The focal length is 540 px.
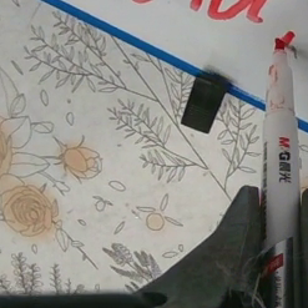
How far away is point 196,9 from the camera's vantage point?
189 mm

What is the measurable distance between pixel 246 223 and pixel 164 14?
0.381ft

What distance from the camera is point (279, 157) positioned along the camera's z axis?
0.129 m

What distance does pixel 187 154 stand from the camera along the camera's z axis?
10.48 inches

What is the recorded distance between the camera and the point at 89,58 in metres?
0.267

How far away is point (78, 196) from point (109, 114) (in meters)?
0.046

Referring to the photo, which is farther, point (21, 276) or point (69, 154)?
point (21, 276)

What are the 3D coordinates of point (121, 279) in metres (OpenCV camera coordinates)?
(-0.015, 0.065, 0.292)

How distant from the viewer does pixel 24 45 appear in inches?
10.79

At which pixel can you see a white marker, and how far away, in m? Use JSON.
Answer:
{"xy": [282, 137], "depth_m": 0.133}

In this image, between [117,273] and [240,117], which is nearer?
[240,117]

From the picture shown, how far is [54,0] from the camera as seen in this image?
0.778 feet

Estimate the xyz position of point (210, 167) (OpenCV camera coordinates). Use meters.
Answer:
(0.028, 0.007, 0.265)

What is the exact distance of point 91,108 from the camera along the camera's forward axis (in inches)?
10.76

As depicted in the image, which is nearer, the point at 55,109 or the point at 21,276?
the point at 55,109

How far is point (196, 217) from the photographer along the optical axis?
27.3 centimetres

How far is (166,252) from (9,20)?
5.30 inches
